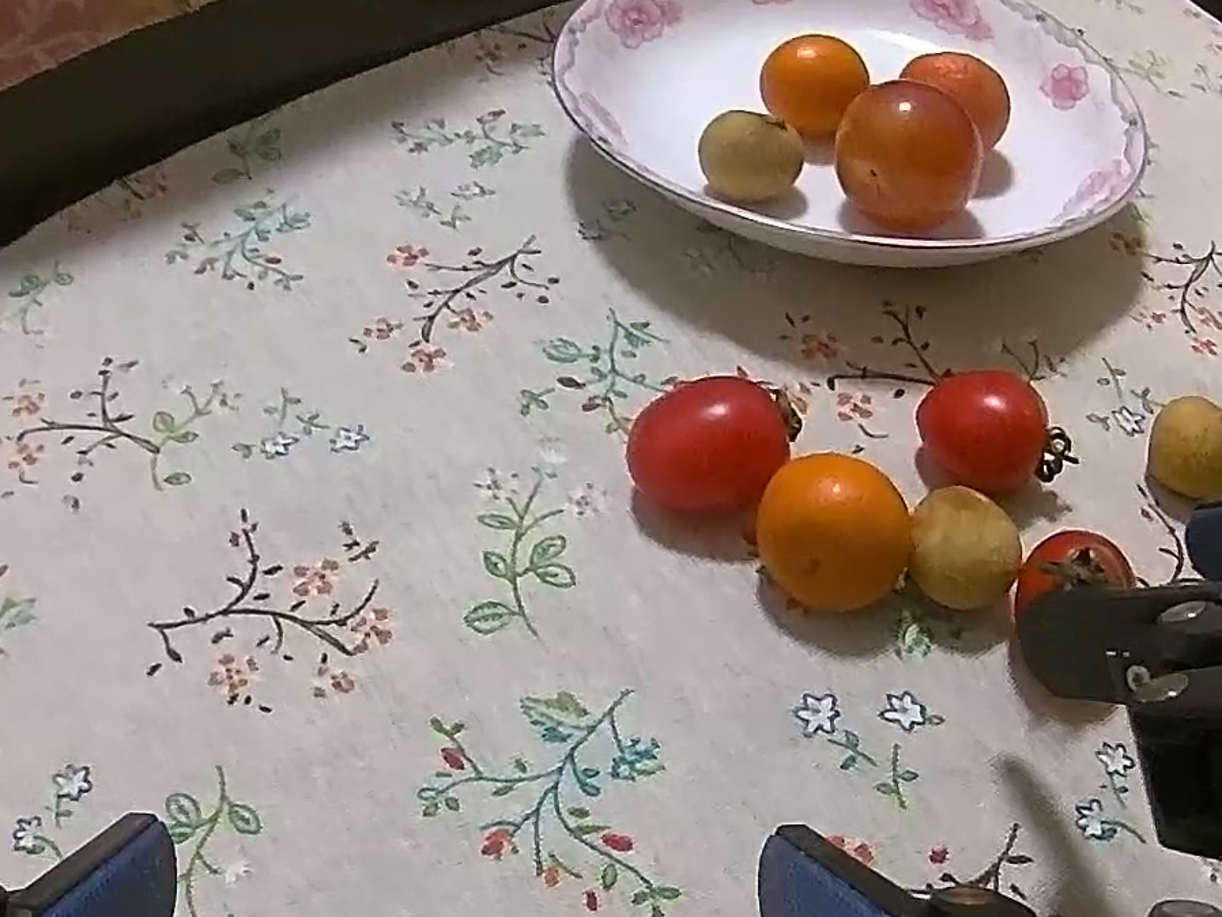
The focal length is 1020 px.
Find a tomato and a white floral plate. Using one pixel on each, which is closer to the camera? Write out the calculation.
Tomato: pixel (706, 445), depth ≈ 20.3 cm
White floral plate: pixel (668, 46), depth ≈ 30.0 cm
Comparison: 20.3 < 30.0
Answer: tomato
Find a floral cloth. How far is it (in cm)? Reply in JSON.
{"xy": [222, 508], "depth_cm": 24.0}
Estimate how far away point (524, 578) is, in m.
0.22
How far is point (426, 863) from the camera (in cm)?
18.8
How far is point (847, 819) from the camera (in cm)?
18.1
